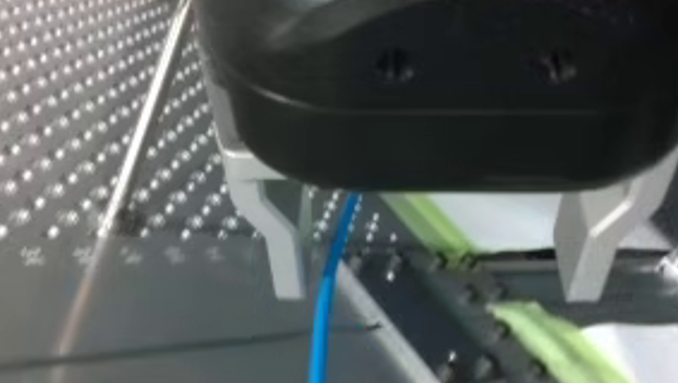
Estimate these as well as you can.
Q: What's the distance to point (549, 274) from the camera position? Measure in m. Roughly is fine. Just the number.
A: 0.51
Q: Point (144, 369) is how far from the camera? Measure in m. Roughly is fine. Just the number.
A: 0.27
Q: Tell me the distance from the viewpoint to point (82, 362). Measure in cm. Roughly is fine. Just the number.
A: 26
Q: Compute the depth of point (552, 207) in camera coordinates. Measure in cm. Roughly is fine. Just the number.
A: 63
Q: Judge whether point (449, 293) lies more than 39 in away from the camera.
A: No.
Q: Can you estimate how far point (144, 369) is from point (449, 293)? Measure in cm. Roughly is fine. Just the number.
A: 20
